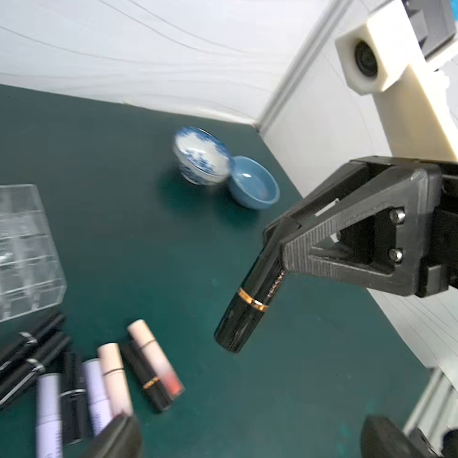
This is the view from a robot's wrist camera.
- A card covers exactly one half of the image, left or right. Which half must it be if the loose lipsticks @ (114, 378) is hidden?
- left
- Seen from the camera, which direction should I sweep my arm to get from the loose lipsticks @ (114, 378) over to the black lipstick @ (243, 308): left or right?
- right
